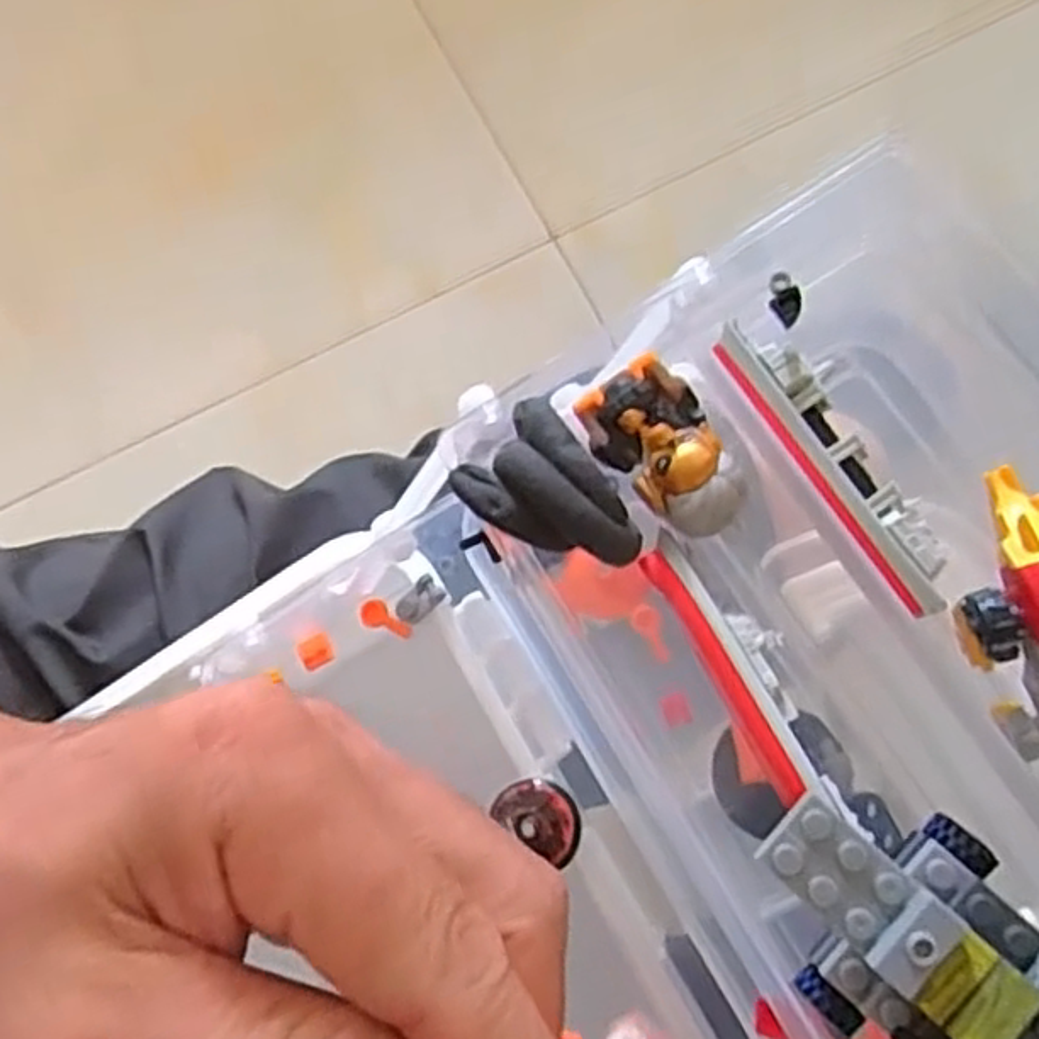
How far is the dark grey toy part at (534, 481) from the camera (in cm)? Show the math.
Edge pixels: (515, 404), (635, 560)
Actual span ≈ 4.2 cm
Apparent span = √((635 − 515)² + (560 − 404)²) = 197 px
Focal length ≈ 1040 px
Distance from the camera = focal length × actual span / apparent span = 1040 × 4.2 / 197 = 22.2 cm
